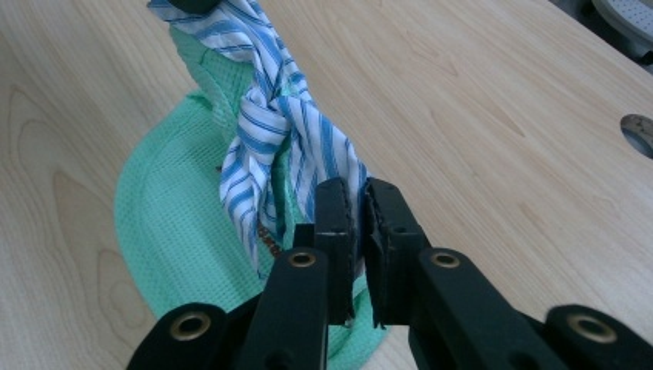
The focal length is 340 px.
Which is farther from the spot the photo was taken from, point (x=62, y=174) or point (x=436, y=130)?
point (x=436, y=130)

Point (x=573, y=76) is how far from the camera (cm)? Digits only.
30.3

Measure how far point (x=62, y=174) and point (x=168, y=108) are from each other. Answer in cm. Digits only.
7.1

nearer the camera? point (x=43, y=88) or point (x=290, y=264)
point (x=290, y=264)

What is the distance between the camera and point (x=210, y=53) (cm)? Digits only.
12.6

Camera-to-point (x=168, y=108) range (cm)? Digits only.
21.9

